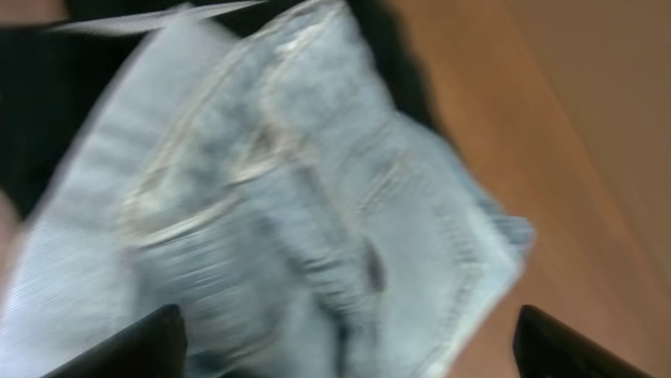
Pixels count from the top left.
Input: Which sits closer to the camera, the spot at pixel column 62, row 13 or the spot at pixel column 426, row 309, in this frame?
Output: the spot at pixel column 62, row 13
Input: Is the spot at pixel column 648, row 70 nearer the camera than the spot at pixel column 23, row 91, or is it the reverse?
Output: the spot at pixel column 23, row 91
Input: what's the real distance the spot at pixel column 648, row 70 to the spot at pixel column 495, row 309
Output: approximately 283 millimeters
Input: Which of the spot at pixel column 480, row 248 or the spot at pixel column 495, row 309 is the shorter distance from the camera?
Output: the spot at pixel column 480, row 248
Input: Tell me how far into the scene the spot at pixel column 422, row 294 sits, measured from the camera.
Output: approximately 251 millimeters
Input: How far is the spot at pixel column 422, row 294 away from the spot at pixel column 62, row 13?
Output: approximately 259 millimeters
